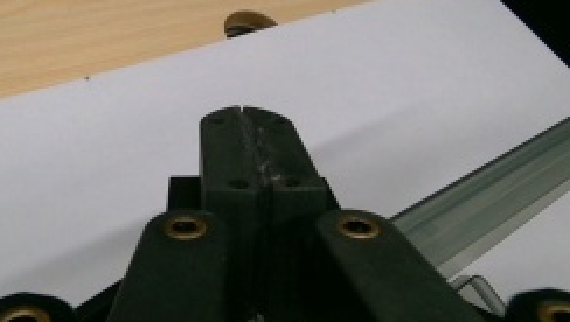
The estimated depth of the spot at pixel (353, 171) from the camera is 331 mm.
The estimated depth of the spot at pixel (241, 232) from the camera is 84 mm.
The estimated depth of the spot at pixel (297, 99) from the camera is 345 mm.
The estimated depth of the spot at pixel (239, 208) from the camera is 83 mm.
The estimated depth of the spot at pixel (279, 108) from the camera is 334 mm.
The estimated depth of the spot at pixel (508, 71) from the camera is 448 mm.
